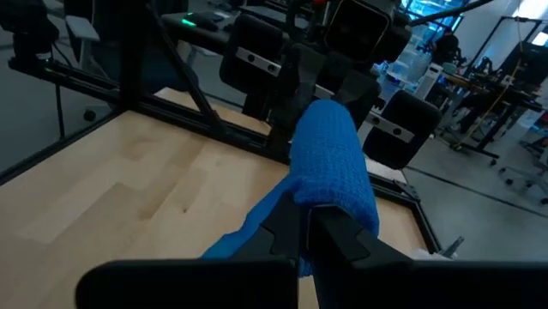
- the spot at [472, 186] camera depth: 305.6 centimetres.
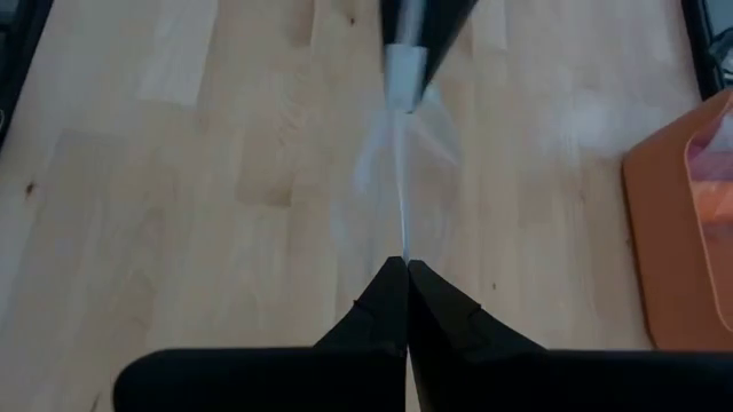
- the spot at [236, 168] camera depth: 30.0 centimetres.
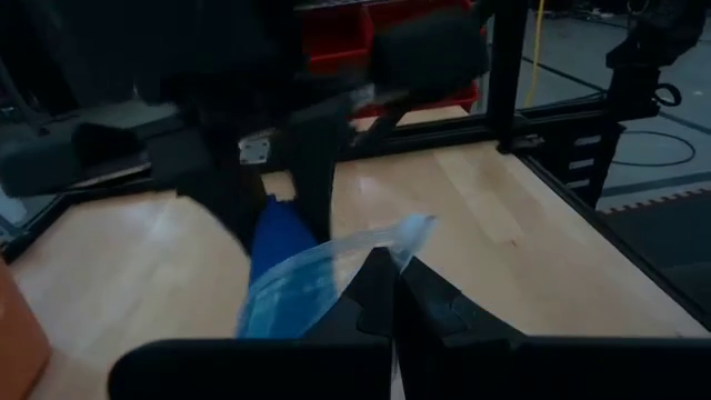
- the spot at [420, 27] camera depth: 13.2 centimetres.
